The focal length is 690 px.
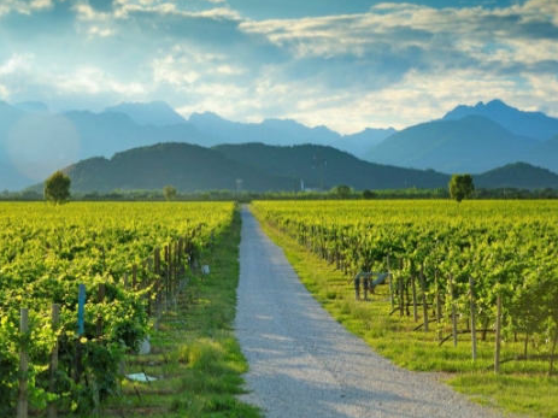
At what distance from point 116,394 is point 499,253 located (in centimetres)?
1591

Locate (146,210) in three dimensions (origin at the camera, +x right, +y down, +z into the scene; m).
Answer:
(-14.39, 0.15, 73.48)

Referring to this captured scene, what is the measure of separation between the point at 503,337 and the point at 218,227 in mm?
31063

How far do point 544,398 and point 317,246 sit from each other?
2826 cm

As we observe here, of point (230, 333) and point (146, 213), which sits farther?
point (146, 213)

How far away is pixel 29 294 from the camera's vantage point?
12.5 metres

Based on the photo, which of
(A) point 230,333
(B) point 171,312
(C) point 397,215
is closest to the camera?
(A) point 230,333

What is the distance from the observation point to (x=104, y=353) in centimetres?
953

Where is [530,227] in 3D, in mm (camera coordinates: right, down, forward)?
(14068, 1012, 40630)

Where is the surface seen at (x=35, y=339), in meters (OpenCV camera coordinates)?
(-3.07, 1.65, 8.41)

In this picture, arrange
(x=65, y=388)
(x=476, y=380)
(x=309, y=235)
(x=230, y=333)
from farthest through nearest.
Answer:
1. (x=309, y=235)
2. (x=230, y=333)
3. (x=476, y=380)
4. (x=65, y=388)

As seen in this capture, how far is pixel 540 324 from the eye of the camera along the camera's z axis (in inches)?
602

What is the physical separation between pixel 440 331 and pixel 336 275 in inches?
528

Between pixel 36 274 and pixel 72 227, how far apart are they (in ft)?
75.9

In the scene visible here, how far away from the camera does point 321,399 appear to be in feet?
41.1

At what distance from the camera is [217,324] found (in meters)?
19.6

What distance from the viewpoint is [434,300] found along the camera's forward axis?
68.1 feet

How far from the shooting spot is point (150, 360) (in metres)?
15.4

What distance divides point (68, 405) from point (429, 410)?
6.01m

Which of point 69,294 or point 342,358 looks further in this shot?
point 342,358

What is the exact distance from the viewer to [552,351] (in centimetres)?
1441

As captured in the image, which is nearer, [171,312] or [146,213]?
[171,312]

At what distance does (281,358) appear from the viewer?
15775 mm
